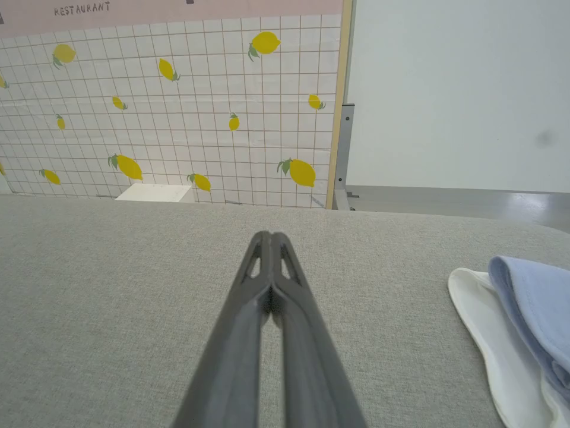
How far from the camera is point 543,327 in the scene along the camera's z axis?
22.3 centimetres

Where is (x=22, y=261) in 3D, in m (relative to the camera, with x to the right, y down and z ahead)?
(-0.307, 0.056, 0.312)

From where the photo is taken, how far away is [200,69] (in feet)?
2.587

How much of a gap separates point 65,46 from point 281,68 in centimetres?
63.2

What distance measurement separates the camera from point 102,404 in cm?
19.1

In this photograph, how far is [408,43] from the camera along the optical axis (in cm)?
86.8

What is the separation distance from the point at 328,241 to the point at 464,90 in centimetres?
84.8

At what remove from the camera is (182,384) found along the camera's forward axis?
20.5 centimetres

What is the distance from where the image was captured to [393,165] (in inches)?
42.11

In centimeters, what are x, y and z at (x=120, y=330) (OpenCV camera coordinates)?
(-14.1, 10.0, 24.0)

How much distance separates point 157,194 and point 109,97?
1.068 ft

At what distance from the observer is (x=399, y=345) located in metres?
0.239

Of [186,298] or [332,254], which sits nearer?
[186,298]

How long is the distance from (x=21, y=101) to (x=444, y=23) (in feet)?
4.356

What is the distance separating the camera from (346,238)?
367 millimetres

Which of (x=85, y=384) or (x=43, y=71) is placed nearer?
(x=85, y=384)

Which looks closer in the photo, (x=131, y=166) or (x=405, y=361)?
(x=405, y=361)

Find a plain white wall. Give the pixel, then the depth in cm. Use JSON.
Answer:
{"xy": [474, 90], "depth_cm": 91.7}
